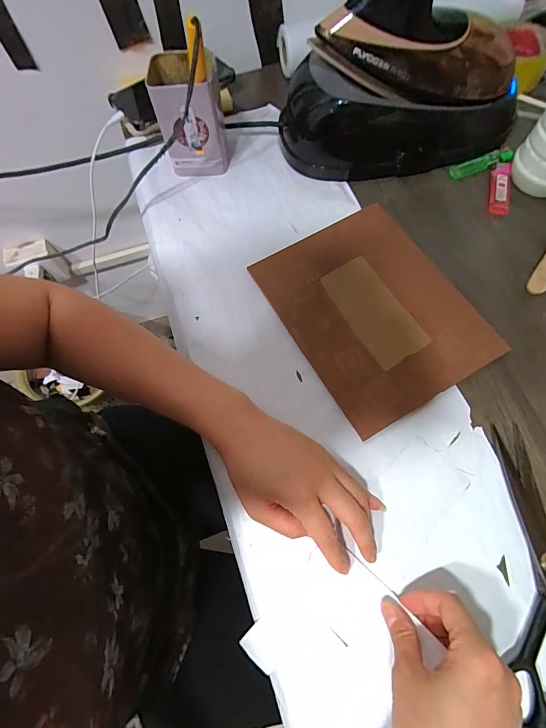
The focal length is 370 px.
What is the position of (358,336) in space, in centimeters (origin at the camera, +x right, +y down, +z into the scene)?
(9.1, -3.0, 39.1)

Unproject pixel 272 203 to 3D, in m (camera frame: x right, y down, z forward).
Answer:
(0.000, -0.205, 0.469)

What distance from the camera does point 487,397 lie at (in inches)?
14.50

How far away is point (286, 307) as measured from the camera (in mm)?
415

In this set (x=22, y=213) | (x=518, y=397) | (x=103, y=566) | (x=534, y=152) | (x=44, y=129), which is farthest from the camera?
(x=22, y=213)

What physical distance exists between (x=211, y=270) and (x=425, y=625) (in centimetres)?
39.6

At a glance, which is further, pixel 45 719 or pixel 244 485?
pixel 244 485

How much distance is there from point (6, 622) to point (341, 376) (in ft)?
1.003

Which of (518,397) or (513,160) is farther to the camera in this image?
(513,160)

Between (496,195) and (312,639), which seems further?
(496,195)

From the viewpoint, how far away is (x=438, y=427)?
0.355 m

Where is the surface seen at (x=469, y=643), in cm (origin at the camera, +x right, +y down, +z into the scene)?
(12.8, 18.2, 23.9)

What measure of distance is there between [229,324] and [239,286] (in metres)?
0.048

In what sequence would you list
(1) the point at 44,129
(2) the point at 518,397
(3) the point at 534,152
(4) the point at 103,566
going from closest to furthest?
1. (4) the point at 103,566
2. (2) the point at 518,397
3. (3) the point at 534,152
4. (1) the point at 44,129

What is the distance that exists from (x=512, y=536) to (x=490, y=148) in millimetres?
457

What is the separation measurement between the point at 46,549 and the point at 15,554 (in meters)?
0.020

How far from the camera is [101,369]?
1.103 feet

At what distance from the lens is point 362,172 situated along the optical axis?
471 mm

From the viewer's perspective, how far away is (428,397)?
0.369 m

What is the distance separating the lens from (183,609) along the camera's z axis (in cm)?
40.4

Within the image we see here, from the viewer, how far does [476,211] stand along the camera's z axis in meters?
0.455

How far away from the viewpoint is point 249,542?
0.331m

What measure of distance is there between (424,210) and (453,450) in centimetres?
29.4
